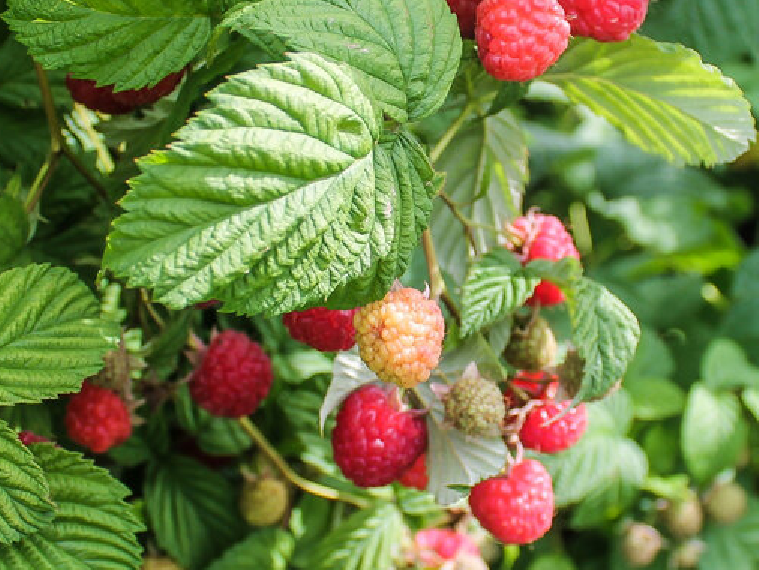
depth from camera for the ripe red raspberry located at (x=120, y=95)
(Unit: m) ~0.332 m
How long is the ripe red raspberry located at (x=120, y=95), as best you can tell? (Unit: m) ~0.025 m
